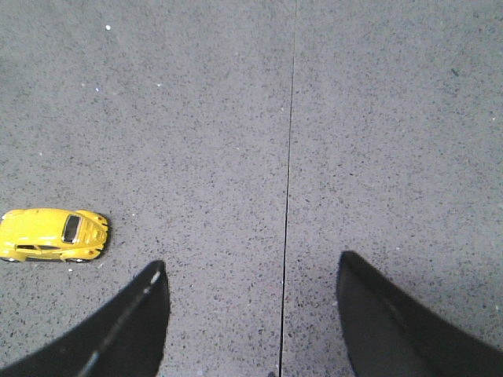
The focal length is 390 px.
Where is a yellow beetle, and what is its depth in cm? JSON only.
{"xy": [39, 233], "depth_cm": 33.8}
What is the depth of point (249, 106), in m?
0.420
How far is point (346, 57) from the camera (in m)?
0.433
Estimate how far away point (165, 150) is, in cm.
40.7
